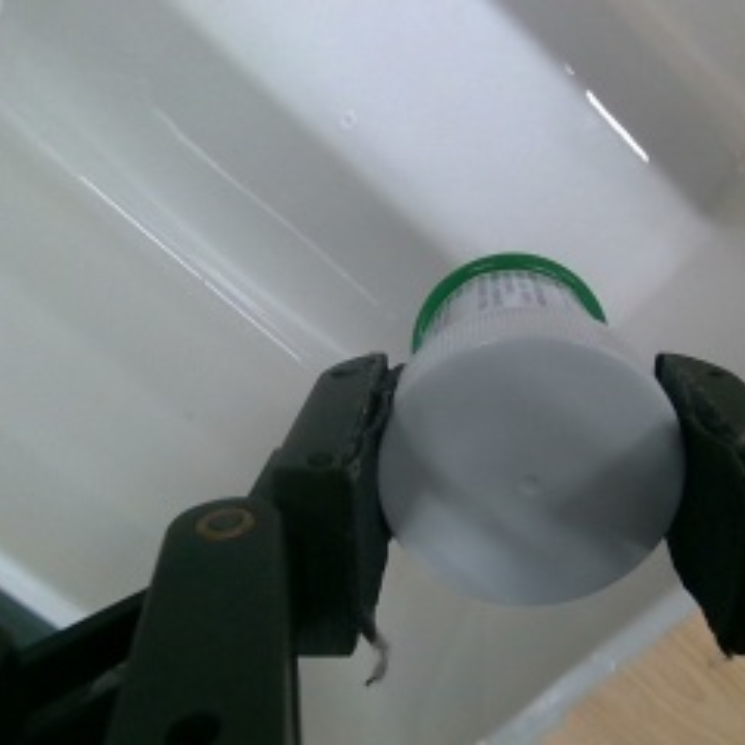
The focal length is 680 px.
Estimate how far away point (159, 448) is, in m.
0.177
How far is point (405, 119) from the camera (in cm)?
21.2
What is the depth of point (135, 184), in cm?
22.5
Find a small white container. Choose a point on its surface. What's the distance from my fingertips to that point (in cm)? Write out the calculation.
Where the fingertips would meet: at (520, 411), depth ≈ 11.2 cm
Small white container: at (523, 473), depth ≈ 8.5 cm
Forward = object depth − fingertip depth = 8.5 − 11.2 = -2.7 cm
Right of the fingertips ≈ -0.2 cm
Down from the fingertips ≈ 0.6 cm
Total distance = √(forward² + right² + down²) = √((-2.7)² + (-0.2)² + 0.6²) = 2.8 cm
